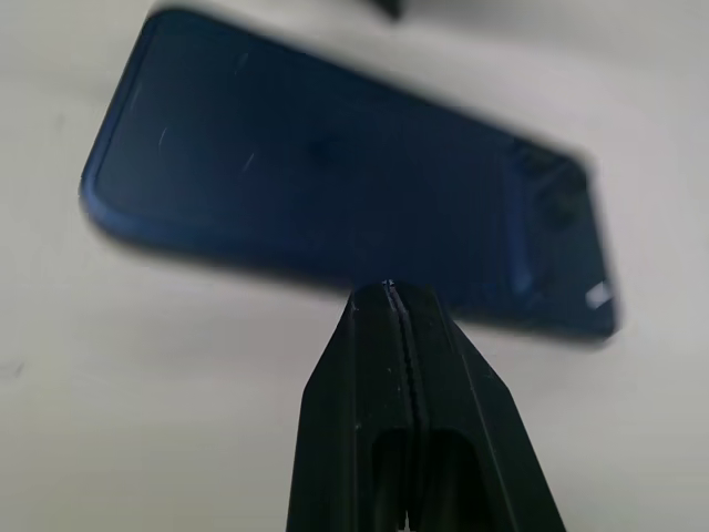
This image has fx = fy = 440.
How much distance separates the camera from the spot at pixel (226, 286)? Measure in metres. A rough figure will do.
0.11 metres
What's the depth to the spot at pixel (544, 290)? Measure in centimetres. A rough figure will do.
15 centimetres
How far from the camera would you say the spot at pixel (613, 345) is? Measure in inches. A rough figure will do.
6 inches
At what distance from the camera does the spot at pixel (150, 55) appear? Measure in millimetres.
120 millimetres
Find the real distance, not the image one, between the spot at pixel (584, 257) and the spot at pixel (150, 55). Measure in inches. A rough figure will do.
6 inches
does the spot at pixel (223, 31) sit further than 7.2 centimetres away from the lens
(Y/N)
Y
